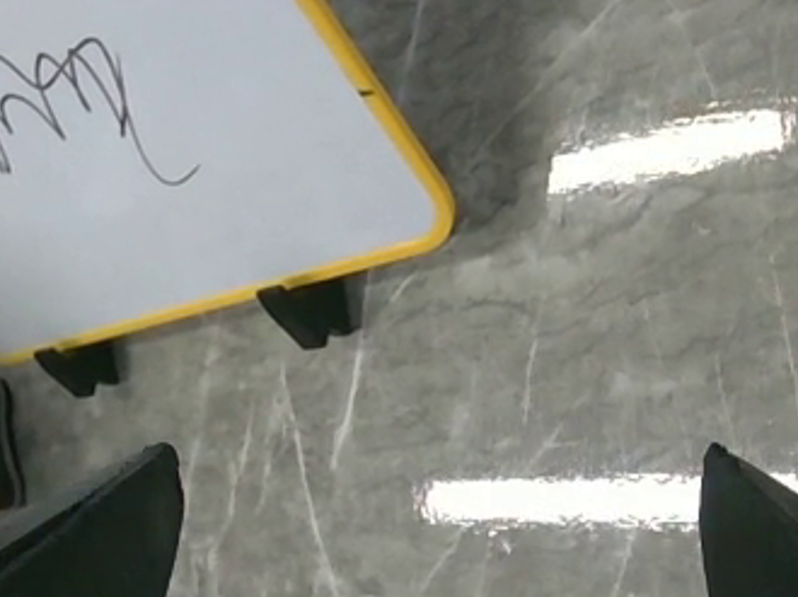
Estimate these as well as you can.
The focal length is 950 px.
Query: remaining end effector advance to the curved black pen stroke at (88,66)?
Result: ~18.8 centimeters
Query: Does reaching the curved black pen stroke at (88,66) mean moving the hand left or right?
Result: Left
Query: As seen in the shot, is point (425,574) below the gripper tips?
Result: Yes
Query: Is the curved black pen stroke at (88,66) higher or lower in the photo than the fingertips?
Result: Higher
